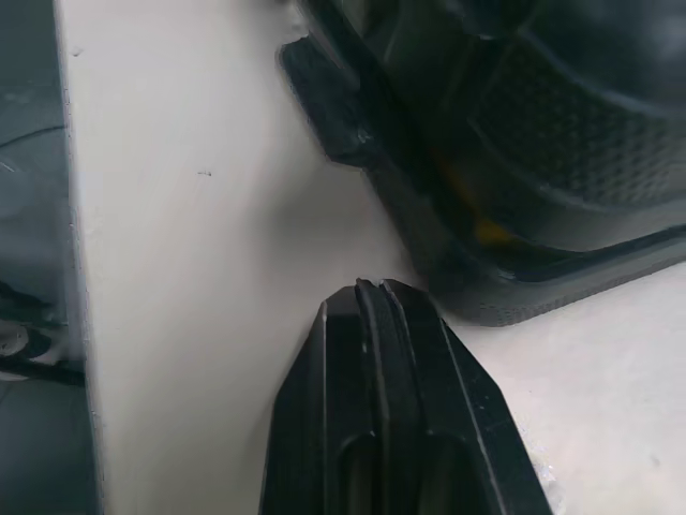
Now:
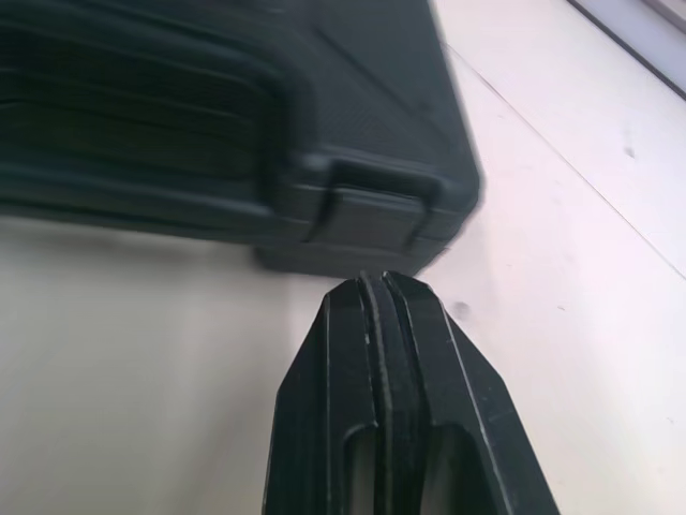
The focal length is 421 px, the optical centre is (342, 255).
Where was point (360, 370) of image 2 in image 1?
on the gripper
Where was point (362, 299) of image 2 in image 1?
on the gripper
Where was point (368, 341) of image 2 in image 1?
on the gripper
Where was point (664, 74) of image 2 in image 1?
out of view
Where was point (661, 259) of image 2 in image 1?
out of view
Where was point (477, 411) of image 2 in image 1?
on the gripper
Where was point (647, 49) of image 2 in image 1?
out of view
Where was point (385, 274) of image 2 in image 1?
on the gripper
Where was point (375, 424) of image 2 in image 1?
on the gripper
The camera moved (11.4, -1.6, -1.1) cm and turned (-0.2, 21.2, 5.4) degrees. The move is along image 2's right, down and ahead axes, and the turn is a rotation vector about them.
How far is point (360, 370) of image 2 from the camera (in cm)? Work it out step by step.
Match in image 1: it moves with the camera, so can't triangulate
Estimated depth ≈ 6.1 cm
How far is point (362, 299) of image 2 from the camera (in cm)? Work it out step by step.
Match in image 1: it moves with the camera, so can't triangulate
Estimated depth ≈ 7.4 cm
